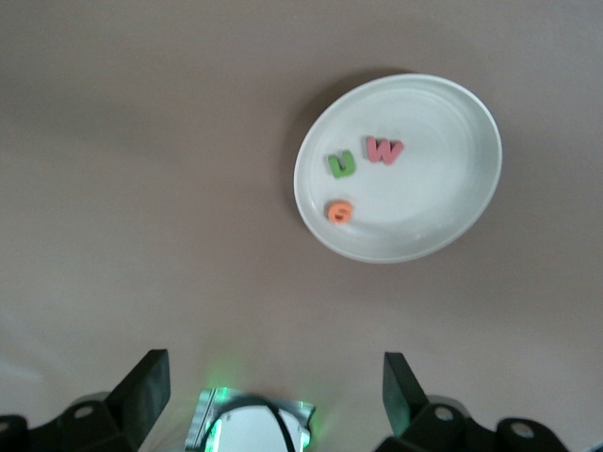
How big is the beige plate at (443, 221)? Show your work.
True span: about 19.6 cm
Edge pixels: (295, 169), (500, 169)
Span in pixels = 500 - 295 = 205 px
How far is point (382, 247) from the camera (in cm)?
41.2
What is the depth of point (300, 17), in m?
0.294
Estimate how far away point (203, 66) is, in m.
0.314
